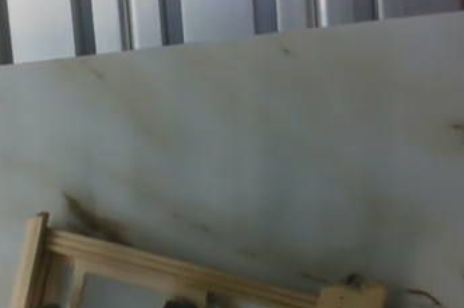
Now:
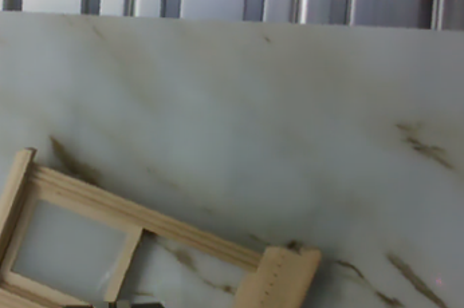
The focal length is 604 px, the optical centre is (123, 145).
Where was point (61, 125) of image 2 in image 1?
[72, 180]
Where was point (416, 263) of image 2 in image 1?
out of view
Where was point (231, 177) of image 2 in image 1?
[269, 211]
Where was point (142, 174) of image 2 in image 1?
[170, 221]
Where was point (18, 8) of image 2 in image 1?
[9, 60]
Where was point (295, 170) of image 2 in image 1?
[342, 193]
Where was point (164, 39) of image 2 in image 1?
[170, 69]
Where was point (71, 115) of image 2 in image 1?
[83, 167]
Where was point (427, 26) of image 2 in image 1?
out of view
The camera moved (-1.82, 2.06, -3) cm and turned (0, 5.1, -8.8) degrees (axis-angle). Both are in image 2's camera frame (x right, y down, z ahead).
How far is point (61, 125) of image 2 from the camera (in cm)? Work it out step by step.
Same point in image 1: (72, 180)
Lens distortion: small
With the camera's turn undone = (72, 180) rotated by (0, -5.1, 8.8) degrees = (13, 168)
Shift in x = 13 - 61 = -48 px
Pixels from centre = 13 - 123 = -110 px
Depth = (focal length × move right - pixels from centre × move ahead) / shift = (604 × (-1.82) - (-110) × (-3)) / (-48) = (-1099.28 - 330) / (-48) = -1429.28 / (-48) = 29.8 cm
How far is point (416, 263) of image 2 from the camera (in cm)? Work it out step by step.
Same point in image 1: out of view, so can't triangulate
Estimated depth ≈ 29.0 cm
